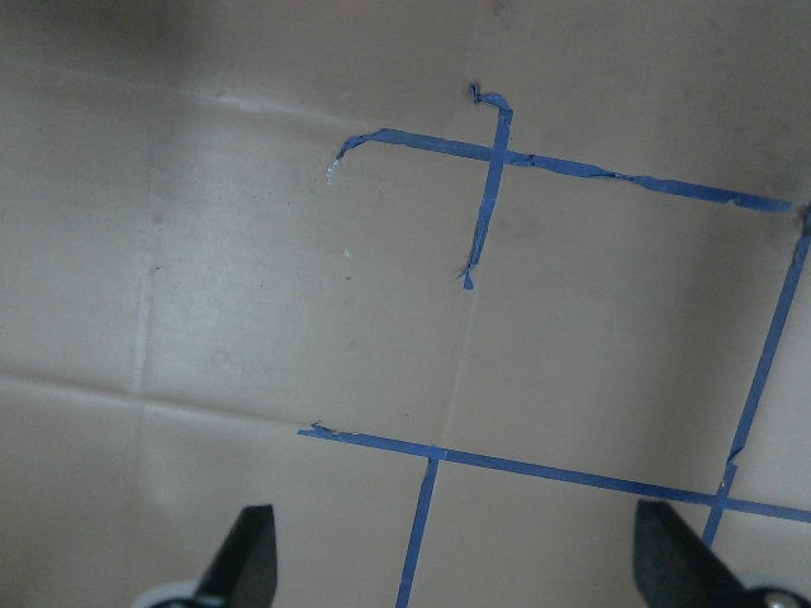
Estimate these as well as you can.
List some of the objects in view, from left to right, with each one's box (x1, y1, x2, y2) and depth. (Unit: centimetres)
- blue tape strip: [337, 129, 793, 213]; 43.1 cm
- blue tape strip: [395, 459, 438, 608]; 49.5 cm
- blue tape strip: [460, 84, 513, 290]; 43.6 cm

